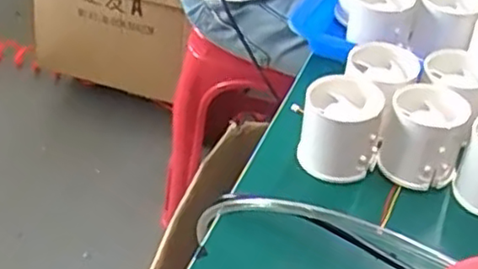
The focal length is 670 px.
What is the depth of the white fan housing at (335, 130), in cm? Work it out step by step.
Opposite edges: (340, 74), (340, 184)
Actual span ≈ 7.5 cm
Span in pixels = 184 - 74 = 110 px
Distance from the camera = focal length · actual span / span in pixels = 670 · 7.5 / 110 = 45.7 cm
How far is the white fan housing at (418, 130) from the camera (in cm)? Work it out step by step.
Opposite edges: (437, 85), (410, 189)
Actual span ≈ 7.4 cm
Span in pixels = √((437 - 410)² + (189 - 85)²) = 107 px
Distance from the camera = focal length · actual span / span in pixels = 670 · 7.4 / 107 = 46.3 cm
